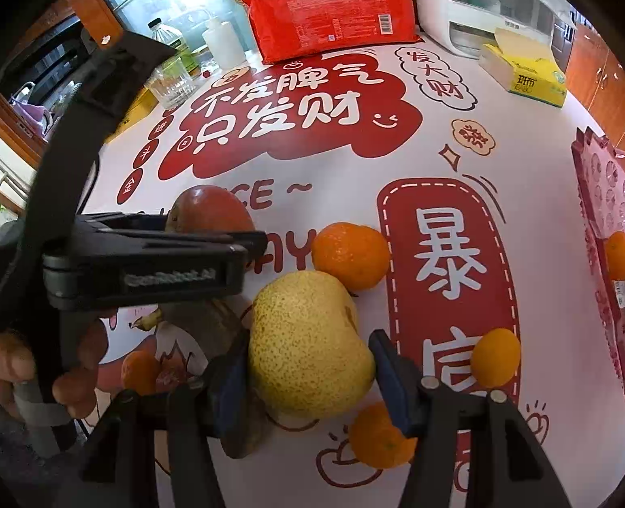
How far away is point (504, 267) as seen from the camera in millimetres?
139

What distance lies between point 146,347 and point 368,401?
0.187 metres

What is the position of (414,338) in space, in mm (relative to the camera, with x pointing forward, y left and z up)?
(137, -64, -51)

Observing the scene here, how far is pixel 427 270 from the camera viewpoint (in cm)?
15.3

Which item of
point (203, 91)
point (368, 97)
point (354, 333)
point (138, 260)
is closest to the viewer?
point (138, 260)

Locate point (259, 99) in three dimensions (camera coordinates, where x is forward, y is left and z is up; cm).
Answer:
(28.5, 7.2, 21.2)

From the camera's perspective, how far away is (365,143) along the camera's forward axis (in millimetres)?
209

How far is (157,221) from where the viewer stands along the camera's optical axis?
163 mm

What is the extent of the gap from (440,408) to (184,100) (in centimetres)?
53.7

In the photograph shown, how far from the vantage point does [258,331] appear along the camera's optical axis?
3.92 inches

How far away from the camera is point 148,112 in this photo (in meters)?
0.393

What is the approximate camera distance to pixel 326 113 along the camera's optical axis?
239 millimetres

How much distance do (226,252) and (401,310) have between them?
11.0cm

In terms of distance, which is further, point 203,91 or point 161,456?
point 203,91

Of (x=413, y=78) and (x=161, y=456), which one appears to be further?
(x=413, y=78)

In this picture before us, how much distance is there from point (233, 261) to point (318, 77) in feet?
1.024

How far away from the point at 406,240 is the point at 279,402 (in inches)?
5.16

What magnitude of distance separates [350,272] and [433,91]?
26.8 centimetres

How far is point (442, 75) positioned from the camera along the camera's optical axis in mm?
246

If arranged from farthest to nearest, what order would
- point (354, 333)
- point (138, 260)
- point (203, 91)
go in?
point (203, 91)
point (354, 333)
point (138, 260)

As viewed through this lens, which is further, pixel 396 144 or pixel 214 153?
pixel 214 153

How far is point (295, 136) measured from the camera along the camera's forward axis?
232 millimetres

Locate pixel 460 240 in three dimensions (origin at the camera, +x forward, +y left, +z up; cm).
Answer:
(15.5, -10.6, 1.1)
